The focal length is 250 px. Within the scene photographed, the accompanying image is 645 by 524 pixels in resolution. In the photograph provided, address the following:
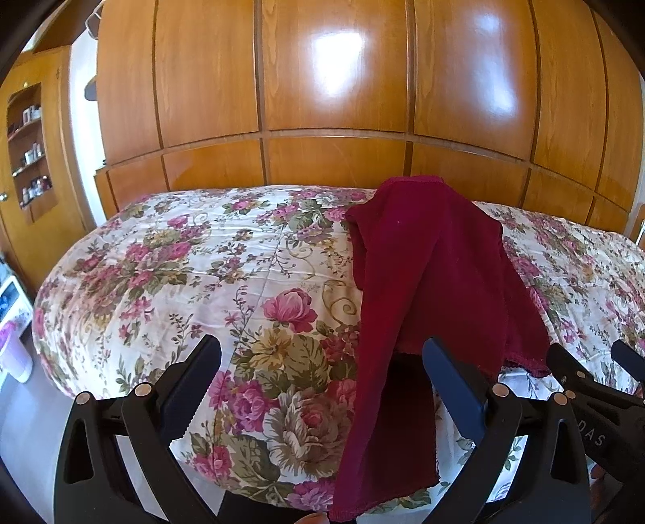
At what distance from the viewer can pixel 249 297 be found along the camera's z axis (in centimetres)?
27.4

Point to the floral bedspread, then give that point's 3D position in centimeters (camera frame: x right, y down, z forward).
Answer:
(209, 274), at (-15.2, 0.7, 31.1)

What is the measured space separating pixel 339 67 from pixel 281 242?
45.5cm

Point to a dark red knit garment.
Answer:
(427, 274)

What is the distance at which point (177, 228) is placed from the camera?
429mm

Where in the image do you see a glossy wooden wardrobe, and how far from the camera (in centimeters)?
[330, 89], 48.7 centimeters

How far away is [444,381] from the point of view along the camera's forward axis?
8.7 cm

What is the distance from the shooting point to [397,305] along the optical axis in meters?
0.18

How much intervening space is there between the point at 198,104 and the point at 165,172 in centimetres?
26.7

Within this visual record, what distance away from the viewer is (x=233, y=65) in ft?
1.51

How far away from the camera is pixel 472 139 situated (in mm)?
487

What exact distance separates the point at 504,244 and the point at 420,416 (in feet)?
1.19

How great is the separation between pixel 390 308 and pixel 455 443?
123 millimetres

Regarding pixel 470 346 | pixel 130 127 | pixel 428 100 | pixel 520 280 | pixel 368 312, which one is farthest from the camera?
pixel 130 127

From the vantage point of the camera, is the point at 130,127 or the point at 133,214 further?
the point at 130,127

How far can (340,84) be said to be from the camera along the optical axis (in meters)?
0.48

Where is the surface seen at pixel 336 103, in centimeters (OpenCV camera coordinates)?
(3.4, -40.3, 50.8)

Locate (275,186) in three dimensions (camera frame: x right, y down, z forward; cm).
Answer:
(-11.5, -20.0, 57.4)

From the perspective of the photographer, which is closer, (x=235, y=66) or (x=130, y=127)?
(x=235, y=66)

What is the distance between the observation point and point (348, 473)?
10.4cm
